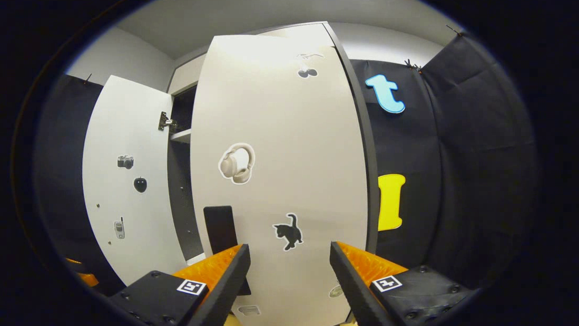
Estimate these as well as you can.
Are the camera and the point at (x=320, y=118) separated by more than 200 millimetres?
Yes.
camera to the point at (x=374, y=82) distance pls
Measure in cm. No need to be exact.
Approximately 76 centimetres.
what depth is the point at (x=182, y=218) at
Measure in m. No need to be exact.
Around 0.41 metres.
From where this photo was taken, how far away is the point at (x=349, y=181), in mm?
Roughly 246 millimetres from the viewpoint.
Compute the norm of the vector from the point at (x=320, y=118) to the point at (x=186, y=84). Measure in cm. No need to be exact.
Around 43 centimetres.
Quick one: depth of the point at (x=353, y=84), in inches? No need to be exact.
10 inches or so.
